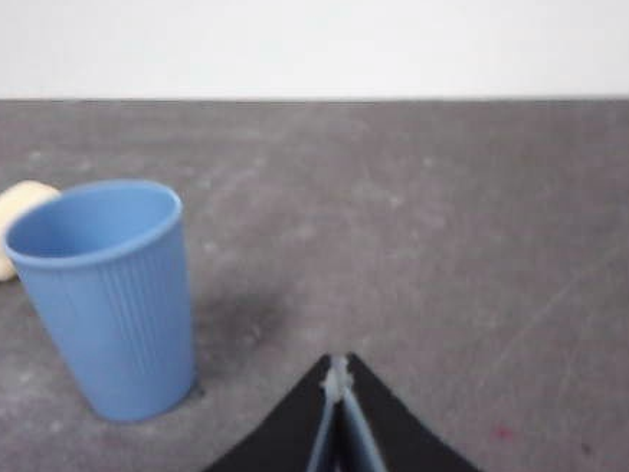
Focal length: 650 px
<question>How far away from the viewer does the surface at column 314, row 412 sit? I need it in meters. Round it.</question>
<answer>approximately 0.10 m</answer>
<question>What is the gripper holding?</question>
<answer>The gripper isn't holding anything.</answer>
<question>Does the camera see the surface at column 337, row 120 at a greater distance than the cup at column 110, row 295? (Y/N)</question>
<answer>Y</answer>
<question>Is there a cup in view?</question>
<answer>Yes, there is.</answer>
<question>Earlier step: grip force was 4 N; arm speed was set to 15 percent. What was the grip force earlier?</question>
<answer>4 N</answer>
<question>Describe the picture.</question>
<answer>A blue ribbed cup stands on a dark, worn surface with a pale object partly hidden behind it, a white background beyond, and the gripper's tip at the bottom edge.</answer>
